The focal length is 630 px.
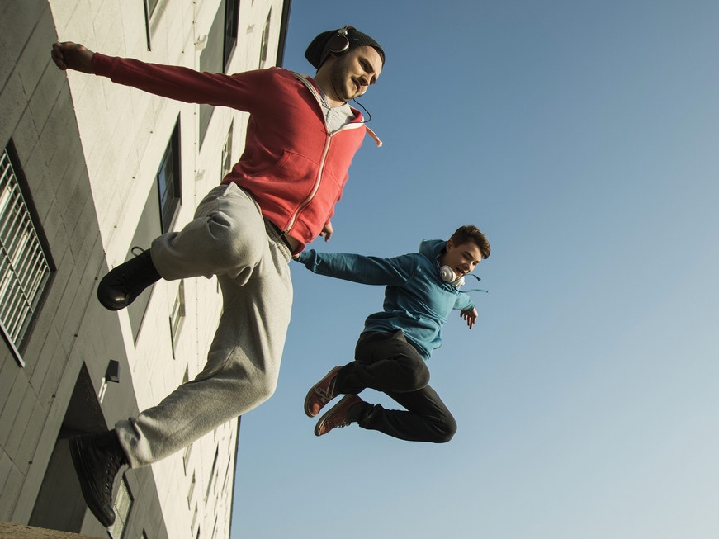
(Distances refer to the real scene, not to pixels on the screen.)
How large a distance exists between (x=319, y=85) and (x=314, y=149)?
2.00ft

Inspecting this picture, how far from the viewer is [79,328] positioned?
6.85 m

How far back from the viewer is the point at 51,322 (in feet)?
20.1

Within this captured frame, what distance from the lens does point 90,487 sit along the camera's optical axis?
277 cm

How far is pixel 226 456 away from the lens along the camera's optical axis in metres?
27.5

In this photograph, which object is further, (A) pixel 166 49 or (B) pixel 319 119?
(A) pixel 166 49

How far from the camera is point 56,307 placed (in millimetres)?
6194

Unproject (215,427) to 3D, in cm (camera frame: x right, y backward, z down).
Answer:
(-71, -313, 78)

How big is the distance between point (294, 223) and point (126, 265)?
2.95 feet

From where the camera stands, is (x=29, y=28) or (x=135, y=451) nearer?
(x=135, y=451)

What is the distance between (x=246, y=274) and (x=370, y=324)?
2.37m

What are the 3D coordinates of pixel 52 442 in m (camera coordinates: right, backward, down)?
(-3.20, -6.67, 1.80)

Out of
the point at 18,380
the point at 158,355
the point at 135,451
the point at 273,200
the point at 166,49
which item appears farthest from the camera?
the point at 158,355

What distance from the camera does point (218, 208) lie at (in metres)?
3.04

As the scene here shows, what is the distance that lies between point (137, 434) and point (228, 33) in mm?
9921

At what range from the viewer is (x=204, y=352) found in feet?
49.9

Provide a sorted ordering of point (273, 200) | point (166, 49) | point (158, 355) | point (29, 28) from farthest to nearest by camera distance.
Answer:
point (158, 355), point (166, 49), point (29, 28), point (273, 200)

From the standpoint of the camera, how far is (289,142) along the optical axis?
3506 millimetres

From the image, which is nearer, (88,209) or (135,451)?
(135,451)

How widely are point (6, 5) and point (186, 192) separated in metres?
6.43

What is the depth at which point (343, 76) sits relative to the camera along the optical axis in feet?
12.5

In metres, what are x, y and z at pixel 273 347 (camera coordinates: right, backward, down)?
(-0.44, -3.29, 0.41)

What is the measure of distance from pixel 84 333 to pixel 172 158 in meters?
3.67
